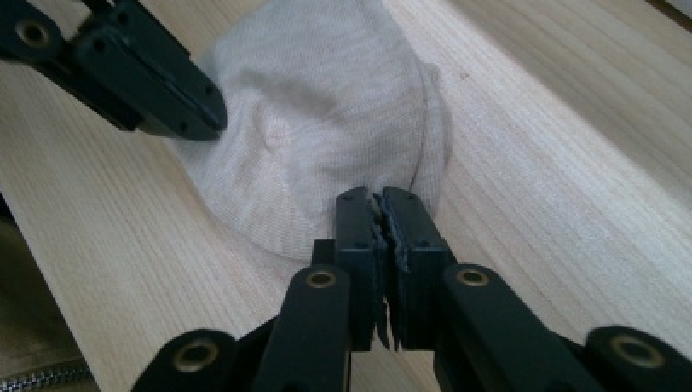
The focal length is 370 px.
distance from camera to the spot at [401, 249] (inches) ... 2.7
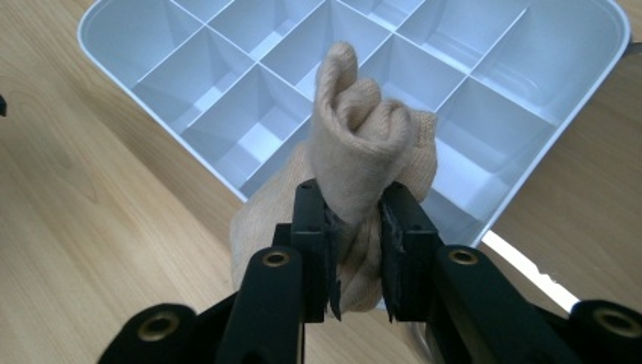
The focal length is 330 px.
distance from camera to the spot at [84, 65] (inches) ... 13.2
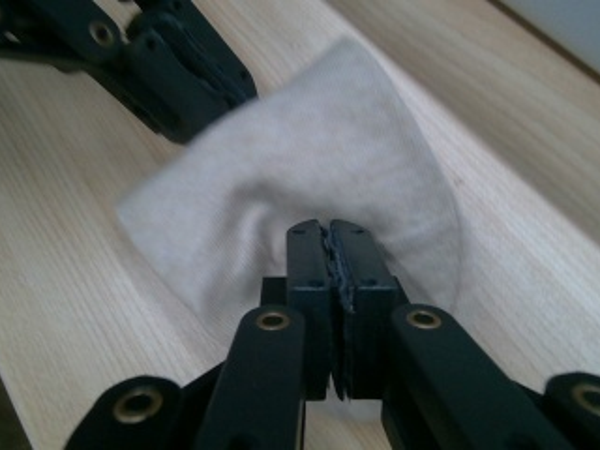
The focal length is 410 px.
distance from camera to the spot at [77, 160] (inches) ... 6.0
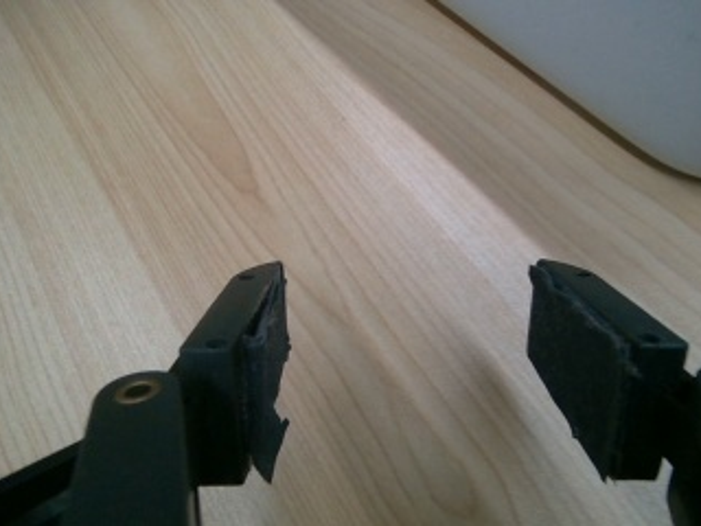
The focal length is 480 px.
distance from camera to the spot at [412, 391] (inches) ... 4.6
